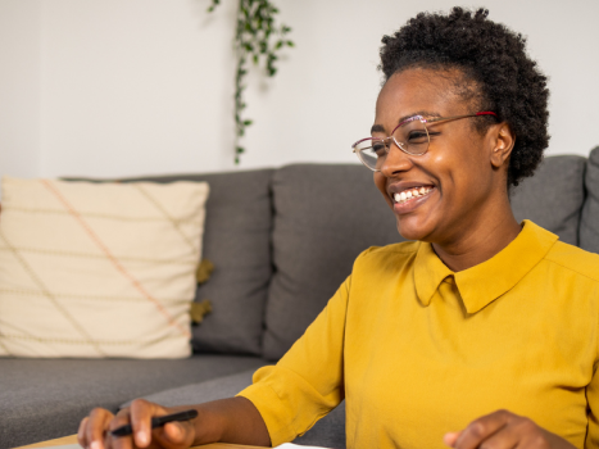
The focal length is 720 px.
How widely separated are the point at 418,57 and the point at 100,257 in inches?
46.4

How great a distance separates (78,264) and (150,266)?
0.19 metres

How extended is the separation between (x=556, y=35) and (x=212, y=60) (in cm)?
115

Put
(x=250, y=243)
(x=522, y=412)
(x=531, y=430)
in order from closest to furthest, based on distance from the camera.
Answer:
(x=531, y=430) → (x=522, y=412) → (x=250, y=243)

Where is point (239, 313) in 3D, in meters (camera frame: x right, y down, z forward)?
(-0.17, 0.25, 2.01)

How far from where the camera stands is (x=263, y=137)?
251cm

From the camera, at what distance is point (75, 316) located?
185 cm

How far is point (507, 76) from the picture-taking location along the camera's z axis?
3.30 ft

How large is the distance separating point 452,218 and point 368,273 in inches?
7.0

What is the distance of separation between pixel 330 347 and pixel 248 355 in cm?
97

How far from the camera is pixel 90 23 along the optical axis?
273 centimetres

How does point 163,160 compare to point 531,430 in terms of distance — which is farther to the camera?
point 163,160

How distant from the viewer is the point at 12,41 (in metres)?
2.62

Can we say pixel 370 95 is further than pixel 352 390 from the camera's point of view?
Yes

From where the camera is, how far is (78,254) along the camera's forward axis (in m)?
1.91

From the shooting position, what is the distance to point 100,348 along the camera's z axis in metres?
1.86

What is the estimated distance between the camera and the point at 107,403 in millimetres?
1502

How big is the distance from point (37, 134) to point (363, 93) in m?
1.32

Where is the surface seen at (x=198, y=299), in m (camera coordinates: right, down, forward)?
(-0.29, 0.21, 2.05)

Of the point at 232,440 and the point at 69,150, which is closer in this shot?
the point at 232,440

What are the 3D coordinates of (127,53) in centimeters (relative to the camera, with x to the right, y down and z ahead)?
(-65, -65, 269)

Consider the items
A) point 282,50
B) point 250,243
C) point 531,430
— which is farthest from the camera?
point 282,50

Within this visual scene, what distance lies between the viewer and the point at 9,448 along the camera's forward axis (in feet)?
4.25
